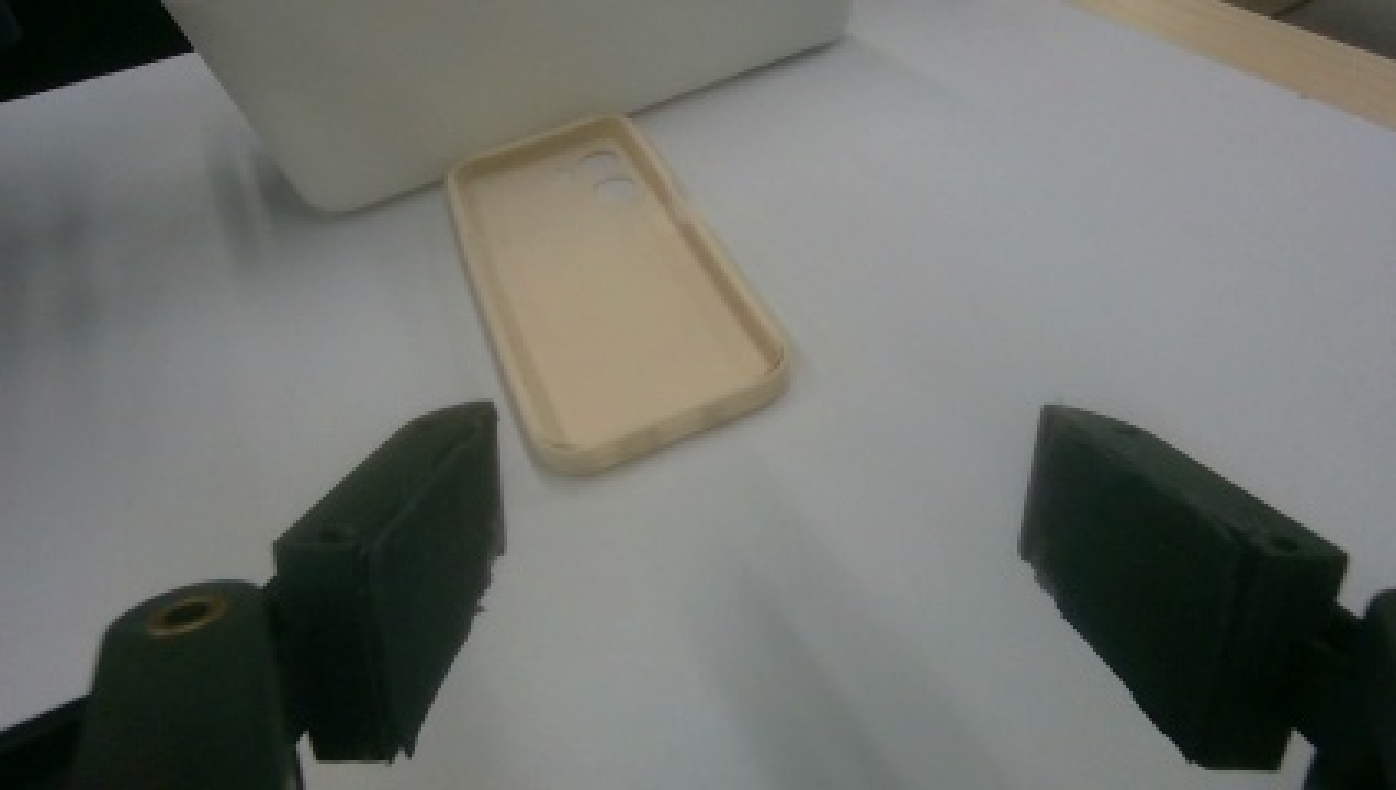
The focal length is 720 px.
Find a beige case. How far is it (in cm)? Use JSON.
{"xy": [637, 337], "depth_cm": 23.6}
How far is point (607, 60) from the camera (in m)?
0.295
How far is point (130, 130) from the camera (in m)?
0.358
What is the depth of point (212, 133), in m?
0.349
